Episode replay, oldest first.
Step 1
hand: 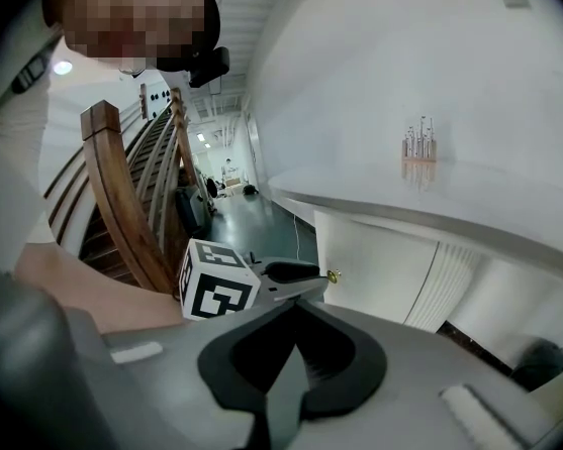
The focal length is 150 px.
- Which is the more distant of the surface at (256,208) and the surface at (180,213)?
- The surface at (256,208)
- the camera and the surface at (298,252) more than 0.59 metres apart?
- Yes
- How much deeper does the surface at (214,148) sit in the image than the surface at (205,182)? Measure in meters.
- 1.42 metres
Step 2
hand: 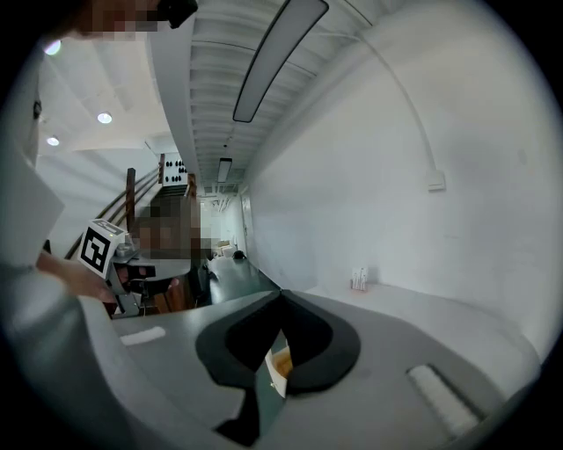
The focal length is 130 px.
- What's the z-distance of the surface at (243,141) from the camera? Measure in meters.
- 2.00 metres
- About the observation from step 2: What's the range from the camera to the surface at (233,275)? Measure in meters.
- 2.98 metres
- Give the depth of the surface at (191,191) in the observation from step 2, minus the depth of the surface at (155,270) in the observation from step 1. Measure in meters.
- 1.67 metres
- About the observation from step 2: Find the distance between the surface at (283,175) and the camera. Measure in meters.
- 1.62 metres
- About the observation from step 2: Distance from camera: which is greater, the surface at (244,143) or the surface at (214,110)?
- The surface at (244,143)
